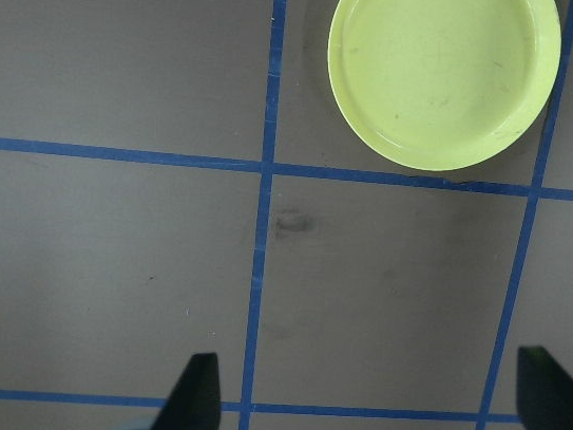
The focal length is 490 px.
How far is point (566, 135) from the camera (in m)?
0.424
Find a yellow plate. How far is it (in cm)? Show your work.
Position in the image: (443, 47)
Opposite edges: (328, 47), (559, 47)
Size in the image = 559 - 328 = 231 px
True size ≈ 18.5 cm
Depth = focal length * true size / size in the image = 490 * 18.5 / 231 = 39.2 cm
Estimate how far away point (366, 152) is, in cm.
41.5
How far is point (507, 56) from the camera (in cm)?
39.8
